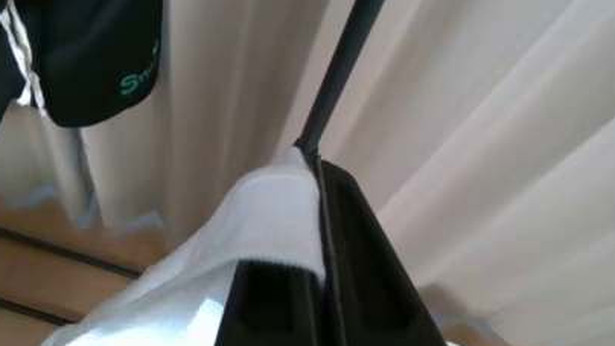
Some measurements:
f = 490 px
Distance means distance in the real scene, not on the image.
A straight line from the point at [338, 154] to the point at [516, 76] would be 0.38 m long.
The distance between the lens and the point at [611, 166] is 0.73 m.
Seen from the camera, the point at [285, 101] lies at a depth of 0.76 m.
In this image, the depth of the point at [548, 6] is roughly 0.56 m.
